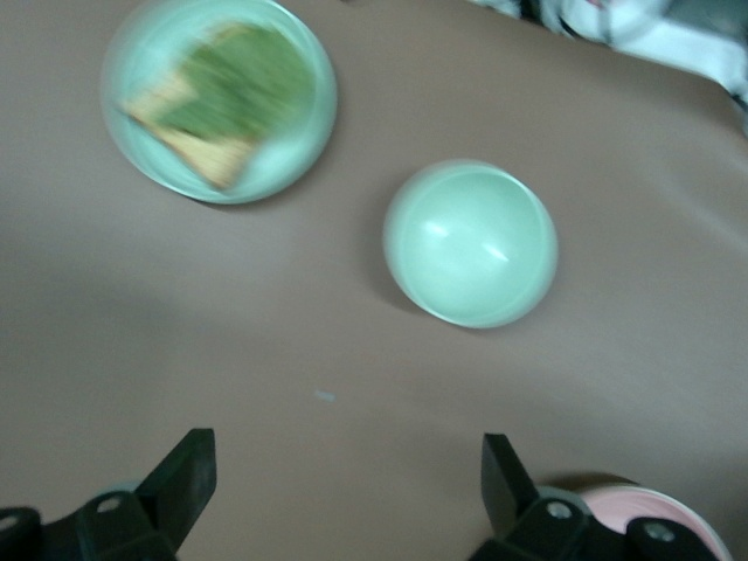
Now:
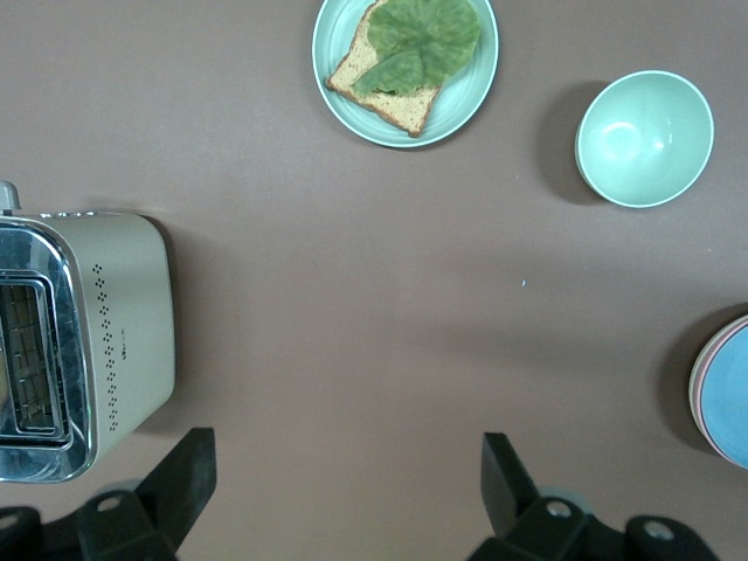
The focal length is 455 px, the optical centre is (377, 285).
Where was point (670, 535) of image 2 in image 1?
on the gripper
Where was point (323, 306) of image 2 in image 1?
[68, 375]
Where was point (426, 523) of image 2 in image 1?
out of view
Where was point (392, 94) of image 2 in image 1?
[198, 137]
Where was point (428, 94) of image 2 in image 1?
[243, 146]
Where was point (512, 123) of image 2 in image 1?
[340, 200]
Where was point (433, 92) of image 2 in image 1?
[249, 146]
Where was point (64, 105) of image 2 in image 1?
out of view
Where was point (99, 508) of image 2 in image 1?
on the gripper
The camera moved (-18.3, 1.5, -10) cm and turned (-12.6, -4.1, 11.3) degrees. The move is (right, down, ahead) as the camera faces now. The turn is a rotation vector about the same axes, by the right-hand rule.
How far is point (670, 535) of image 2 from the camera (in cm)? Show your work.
Match in image 1: it moves with the camera, so can't triangulate
Depth by eye ≈ 9.4 cm
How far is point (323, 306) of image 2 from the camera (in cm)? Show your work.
Match in image 1: (68, 375)
Lens distortion: small
Corrected for the turn = (68, 375) rotated by (12.6, 4.1, -11.3) degrees = (134, 324)
Shift in x = 134 − 323 = -189 px
Pixels from centre = 134 − 377 = -243 px
Depth = (focal length × move right − pixels from centre × move ahead) ÷ shift = (455 × (-18.3) − (-243) × (-10)) ÷ (-189) = (-8326.5 − 2430) ÷ (-189) = -10756.5 ÷ (-189) = 56.9 cm
